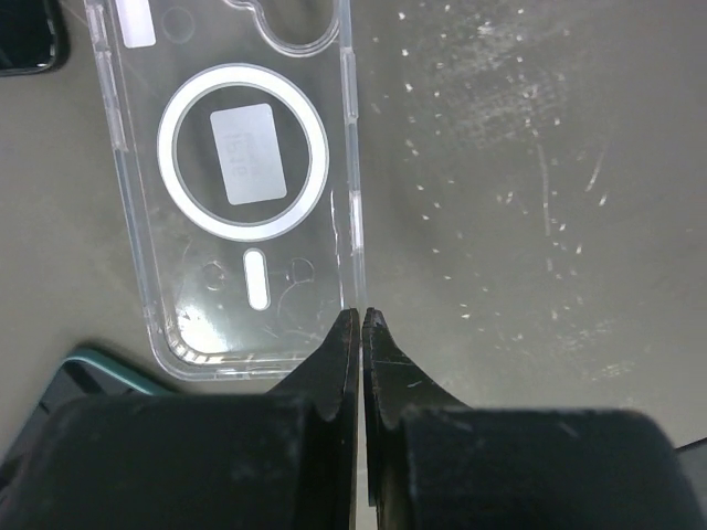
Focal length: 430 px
Depth of the spot at pixel x=137, y=338 from the viewer?

20.0 centimetres.

Depth check: which is nearer the camera, the spot at pixel x=309, y=303 or the spot at pixel x=118, y=139?

The spot at pixel x=118, y=139.

Given the spot at pixel x=656, y=372 and the spot at pixel x=147, y=160, return the one closer to the camera.

The spot at pixel x=147, y=160.

how far apart the spot at pixel x=162, y=214 and the spot at pixel x=273, y=67

7.4 centimetres.

